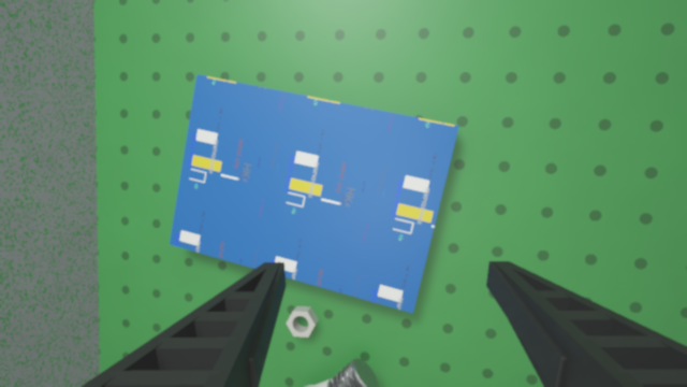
> Distance from camera to the book at x=312, y=188: does it exceed 40 centimeters? Answer yes or no.
no
> The spot at pixel x=322, y=25 further away than the spot at pixel x=115, y=221? Answer yes or no.
no
> How far away from the viewer does the nut at x=296, y=326 sit, in centimetres?
Depth: 29.1 centimeters.
> please estimate depth for the spot at pixel x=546, y=109
(Unit: centimetres)
The depth is 25.1 centimeters.
> Tell me the distance from the viewpoint to the spot at pixel x=368, y=79. (Unit: centimetres)
It's about 27.1 centimeters away.
> Estimate the real-world distance between the book at x=312, y=188 and the nut at x=296, y=326. (Unit: centimetres)
They're about 10.7 centimeters apart.
> Along the viewing direction, how far away is the spot at pixel x=509, y=230, in centimetres?
26.1 centimeters from the camera.
